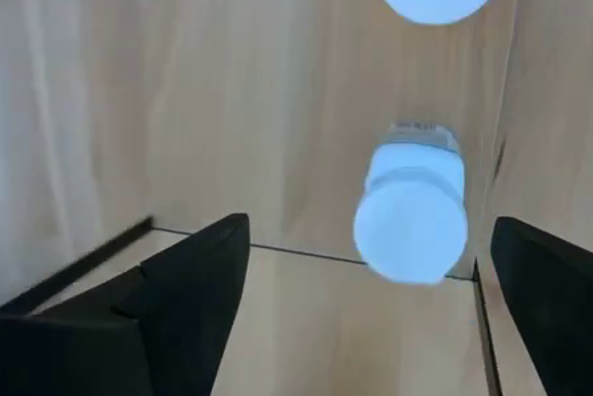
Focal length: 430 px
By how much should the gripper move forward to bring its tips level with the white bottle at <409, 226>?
Approx. 37 mm.

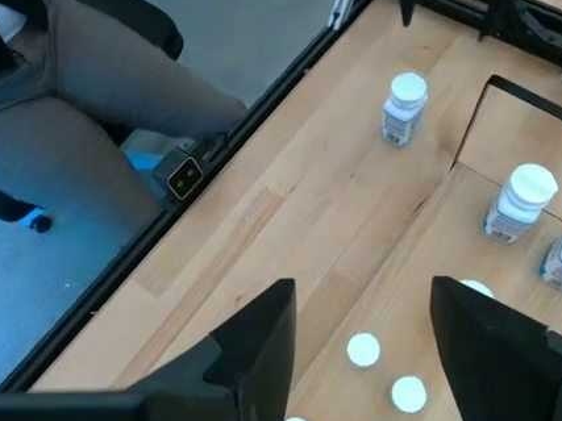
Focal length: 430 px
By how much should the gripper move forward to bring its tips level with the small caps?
Approx. 192 mm.

